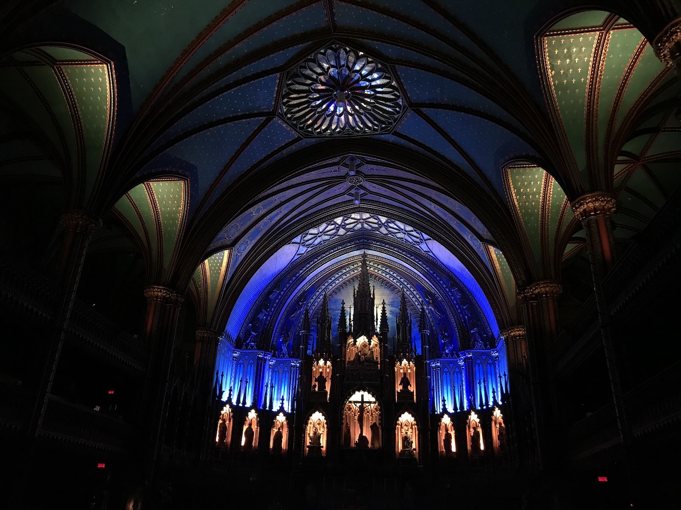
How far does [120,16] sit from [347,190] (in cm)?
1288

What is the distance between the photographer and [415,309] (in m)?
28.3

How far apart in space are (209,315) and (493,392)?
12.7 metres

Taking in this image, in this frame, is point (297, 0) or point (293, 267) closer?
point (297, 0)

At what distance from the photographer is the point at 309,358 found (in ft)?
84.8

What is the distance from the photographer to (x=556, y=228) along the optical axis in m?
17.3

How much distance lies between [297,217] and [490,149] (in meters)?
9.94

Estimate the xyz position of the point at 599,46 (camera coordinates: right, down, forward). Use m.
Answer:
(5.94, -4.80, 12.40)

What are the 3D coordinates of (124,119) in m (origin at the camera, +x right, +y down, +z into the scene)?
(-5.68, -3.58, 14.21)

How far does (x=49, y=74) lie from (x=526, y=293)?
14803 mm

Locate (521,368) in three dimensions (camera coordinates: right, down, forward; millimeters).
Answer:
(6818, 4274, 20297)

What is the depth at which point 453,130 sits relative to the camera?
58.1 ft

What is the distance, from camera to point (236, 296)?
2397 cm

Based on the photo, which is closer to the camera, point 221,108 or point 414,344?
point 221,108

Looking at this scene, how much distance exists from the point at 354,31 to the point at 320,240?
13.5m

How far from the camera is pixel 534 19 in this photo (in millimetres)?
12344

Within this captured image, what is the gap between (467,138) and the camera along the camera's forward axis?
17.5 metres

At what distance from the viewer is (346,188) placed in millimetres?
23641

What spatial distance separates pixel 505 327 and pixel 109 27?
56.0ft

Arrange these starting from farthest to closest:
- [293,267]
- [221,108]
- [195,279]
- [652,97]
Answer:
[293,267]
[195,279]
[221,108]
[652,97]

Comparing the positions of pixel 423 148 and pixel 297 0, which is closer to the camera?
pixel 297 0

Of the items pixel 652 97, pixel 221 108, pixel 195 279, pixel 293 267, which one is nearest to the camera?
pixel 652 97

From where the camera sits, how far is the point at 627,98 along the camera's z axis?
1281 centimetres
